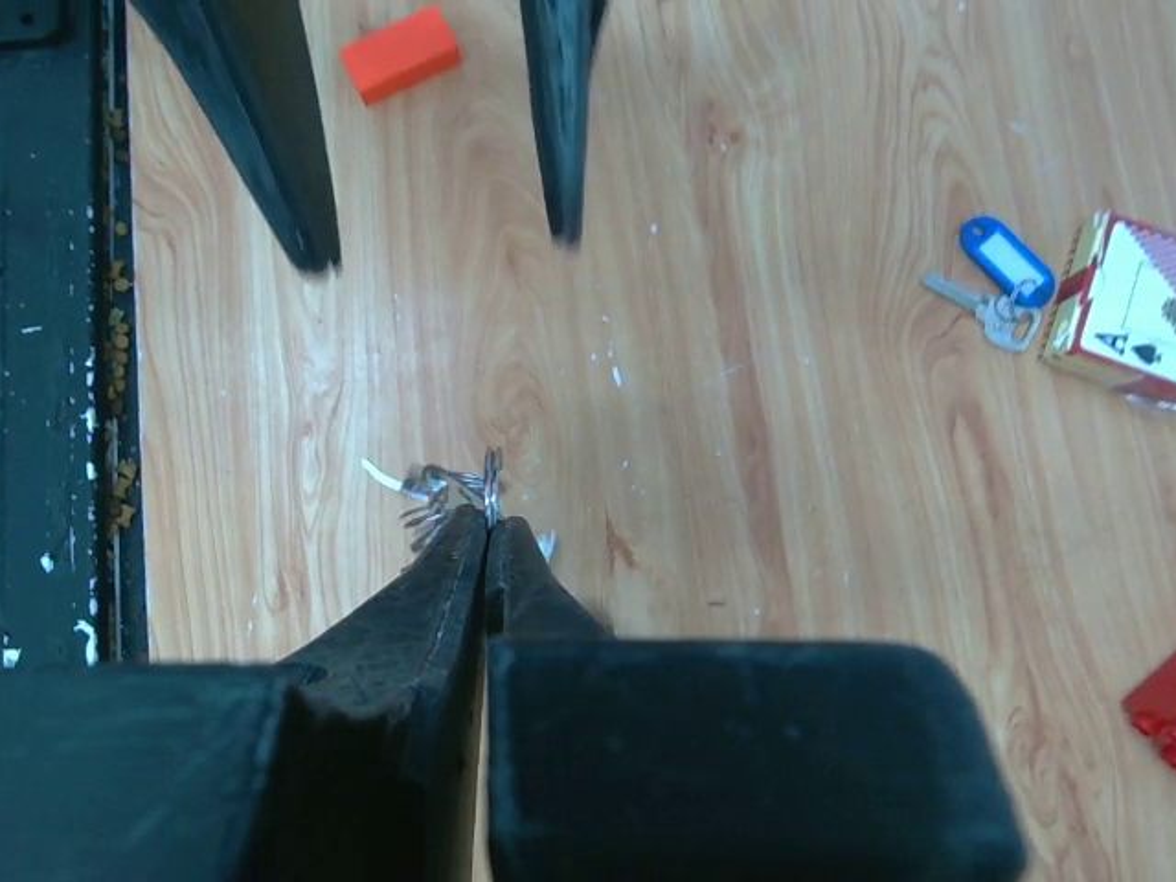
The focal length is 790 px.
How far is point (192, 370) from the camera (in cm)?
34.9
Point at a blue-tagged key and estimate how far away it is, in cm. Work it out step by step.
Position in the image: (1024, 276)
Edges: (969, 222), (1047, 300)
Span in pixels = √((1047 − 969)² + (300 − 222)²) = 110 px
Real span ≈ 4.8 cm
Depth = focal length × real span / span in pixels = 790 × 4.8 / 110 = 34.5 cm
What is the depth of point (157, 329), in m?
0.35
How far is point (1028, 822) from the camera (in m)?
0.32
